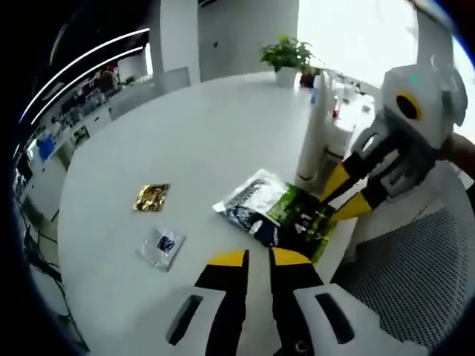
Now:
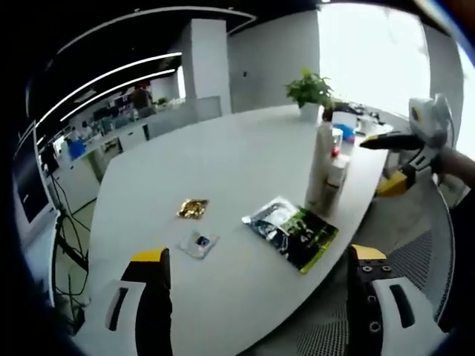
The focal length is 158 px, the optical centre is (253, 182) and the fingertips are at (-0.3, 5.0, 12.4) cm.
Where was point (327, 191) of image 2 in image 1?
[326, 162]
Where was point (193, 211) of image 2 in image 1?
[152, 200]
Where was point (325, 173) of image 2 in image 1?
[325, 138]
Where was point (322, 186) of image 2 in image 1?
[321, 156]
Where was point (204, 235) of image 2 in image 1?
[166, 235]
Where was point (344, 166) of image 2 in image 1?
[350, 129]
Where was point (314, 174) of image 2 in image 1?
[311, 140]
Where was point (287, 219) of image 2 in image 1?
[274, 202]
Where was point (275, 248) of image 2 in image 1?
[262, 244]
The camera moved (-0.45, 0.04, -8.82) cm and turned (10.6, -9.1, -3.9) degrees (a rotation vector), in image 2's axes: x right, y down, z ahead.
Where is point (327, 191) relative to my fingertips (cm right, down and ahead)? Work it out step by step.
In image 1: (326, 162)
Lens distortion: small
Corrected for the turn = (326, 162) rotated by (-10.6, 9.1, 3.9) degrees = (359, 197)
Shift in x = 359 - 327 = 32 px
Pixels from centre = 359 - 253 = 106 px
Depth = (focal length * move right - pixels from centre * move ahead) / shift = (158 * (-0.45) - 106 * (-8.82)) / 32 = (-71.1 - (-934.92)) / 32 = 863.82 / 32 = 27.0 cm
Right of the camera: about 13.8 cm
Down from the camera: about 1.8 cm
From the fingertips = (right, down, depth) - fingertips = (13.8, 1.8, 27.0) - (-0.3, 5.0, 12.4) = (14.1, -3.2, 14.6) cm
Between the fingers? no
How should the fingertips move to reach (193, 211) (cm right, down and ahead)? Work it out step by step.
In image 1: (152, 200)
Lens distortion: too large to triangulate
Depth by eye: about 33.8 cm
Right of the camera: about -13.8 cm
Down from the camera: about 6.6 cm
From the fingertips = (right, down, depth) - fingertips = (-13.8, 6.6, 33.8) - (-0.3, 5.0, 12.4) = (-13.5, 1.6, 21.4) cm
Between the fingers? no
